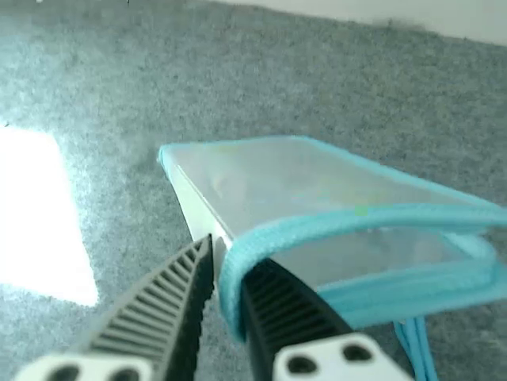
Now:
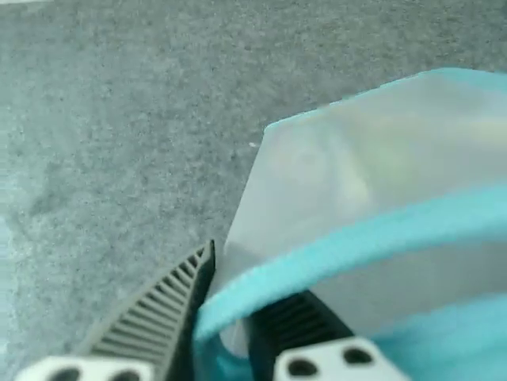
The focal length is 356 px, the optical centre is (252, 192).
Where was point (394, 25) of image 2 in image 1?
out of view
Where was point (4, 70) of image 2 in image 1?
[154, 52]
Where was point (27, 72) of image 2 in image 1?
[174, 61]
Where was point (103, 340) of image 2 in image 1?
on the gripper
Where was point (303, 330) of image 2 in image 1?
on the gripper
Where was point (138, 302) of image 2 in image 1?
on the gripper
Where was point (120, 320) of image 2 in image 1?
on the gripper
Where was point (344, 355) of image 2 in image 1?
on the gripper
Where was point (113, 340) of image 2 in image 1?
on the gripper
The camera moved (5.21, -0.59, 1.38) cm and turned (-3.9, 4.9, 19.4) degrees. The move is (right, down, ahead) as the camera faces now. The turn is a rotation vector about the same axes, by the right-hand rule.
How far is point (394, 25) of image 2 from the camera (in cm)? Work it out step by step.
In image 1: out of view, so can't triangulate
Estimated depth ≈ 29.1 cm
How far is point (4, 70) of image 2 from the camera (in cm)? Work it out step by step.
In image 1: (154, 52)
Lens distortion: small
Corrected for the turn = (154, 52) rotated by (3.9, -4.9, -19.4) degrees = (70, 67)
Disparity in x = 70 - 4 = 66 px
Pixels from centre = 70 - 252 = -182 px
Depth = (focal length * move right - pixels from centre * move ahead) / disparity = (356 * 5.21 - (-182) * 1.38) / 66 = (1854.76 - (-251.16)) / 66 = 2105.92 / 66 = 31.9 cm
